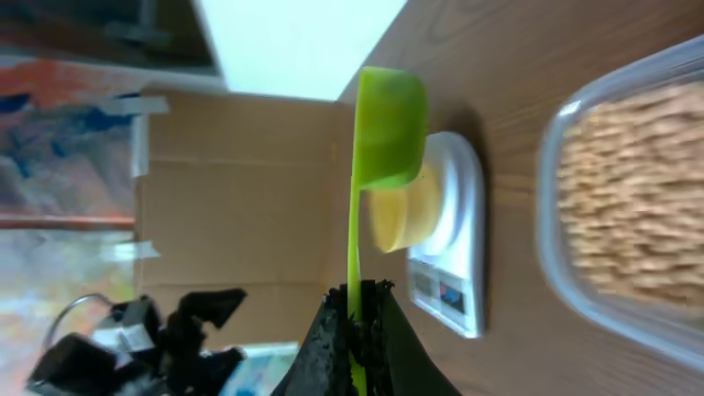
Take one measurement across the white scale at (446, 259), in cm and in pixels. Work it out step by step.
Real span ~ 21.9 cm
Edge pixels: (446, 132), (446, 325)
Span in the image = 325 - 132 = 193 px
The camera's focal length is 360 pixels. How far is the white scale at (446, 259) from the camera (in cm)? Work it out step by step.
Distance from the camera = focal length * real span / span in the image = 360 * 21.9 / 193 = 40.8 cm
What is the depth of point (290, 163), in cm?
117.7
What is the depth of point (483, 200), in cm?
36.2
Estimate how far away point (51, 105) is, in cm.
107.3
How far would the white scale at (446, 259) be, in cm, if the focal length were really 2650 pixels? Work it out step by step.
Distance from the camera = focal length * real span / span in the image = 2650 * 21.9 / 193 = 300.7 cm
